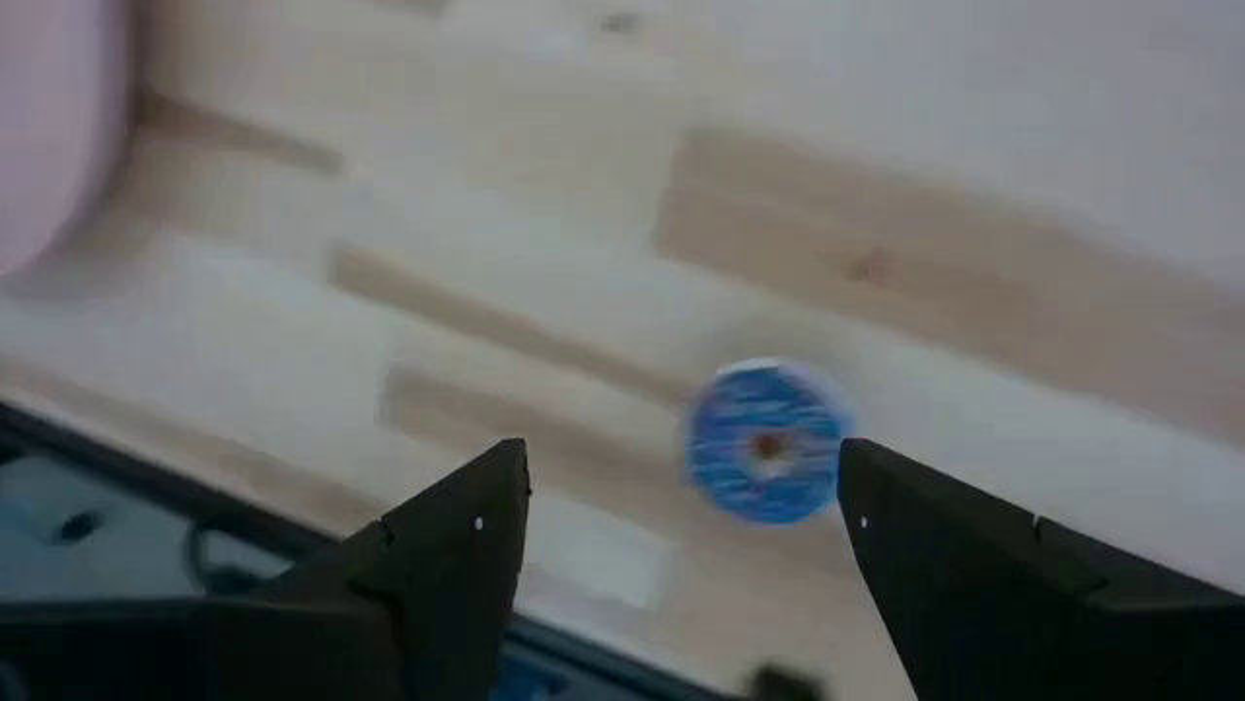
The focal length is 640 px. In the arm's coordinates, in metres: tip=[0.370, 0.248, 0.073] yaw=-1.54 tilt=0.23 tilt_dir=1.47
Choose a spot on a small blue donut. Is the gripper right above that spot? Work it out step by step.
Small blue donut: at (769, 446)
Where the gripper would land: (726, 330)
Error right in the picture ≈ 0.015 m
Error up in the picture ≈ -0.027 m
Picture right, in the arm's axes = (cos(yaw), sin(yaw)) = (cos(-1.54), sin(-1.54)) = (0.031, -1.000)
Picture up, in the arm's axes = (-sin(yaw), cos(yaw)) = (1.000, 0.031)
Move = error right × picture right + error up × picture up = 0.015 × (0.031, -1.000) + (-0.027) × (1.000, 0.031) = (-0.027, -0.016) m
Target = tip + move = (0.370, 0.248) + (-0.027, -0.016) = (0.343, 0.232) m
Length of the move = √((-0.027)² + (-0.016)²) = 0.031 m
Lined up (within 0.02 m)? 0.031 ≥ 0.02, so no
